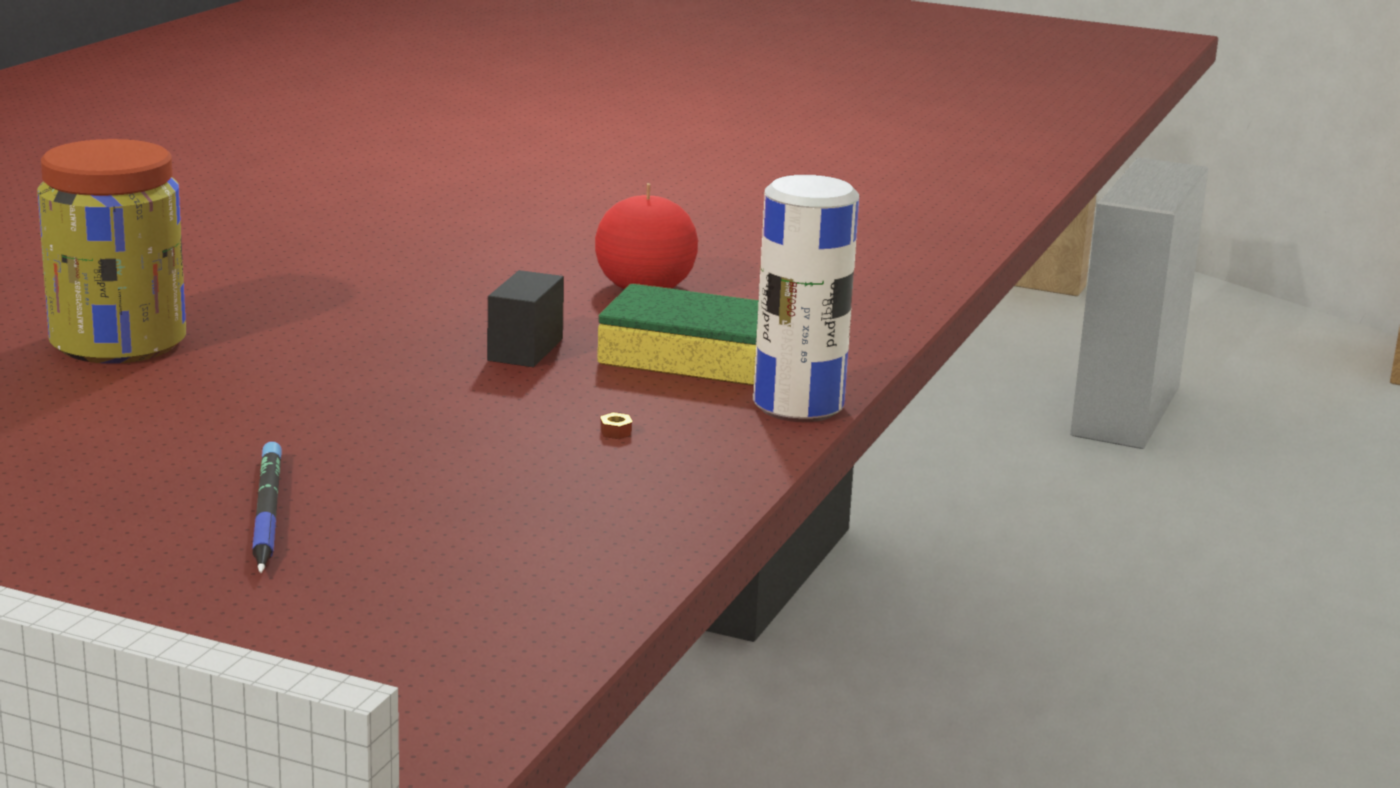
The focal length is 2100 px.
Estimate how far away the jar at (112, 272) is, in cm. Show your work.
True size: about 13.4 cm
Opposite edges: (104, 139), (118, 362)
Size in the image = sqrt((118 - 104)^2 + (362 - 139)^2) = 223 px
Depth = focal length * true size / size in the image = 2100 * 13.4 / 223 = 126.2 cm
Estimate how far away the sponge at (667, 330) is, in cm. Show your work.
True size: about 9.6 cm
Opposite edges: (599, 322), (755, 342)
Size in the image = sqrt((755 - 599)^2 + (342 - 322)^2) = 157 px
Depth = focal length * true size / size in the image = 2100 * 9.6 / 157 = 128.4 cm
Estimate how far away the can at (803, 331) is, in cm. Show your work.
True size: about 14.0 cm
Opposite edges: (799, 421), (812, 176)
Size in the image = sqrt((812 - 799)^2 + (421 - 176)^2) = 245 px
Depth = focal length * true size / size in the image = 2100 * 14.0 / 245 = 120.0 cm
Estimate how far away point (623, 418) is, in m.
1.18
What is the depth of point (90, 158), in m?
1.23
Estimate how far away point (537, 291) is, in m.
1.27
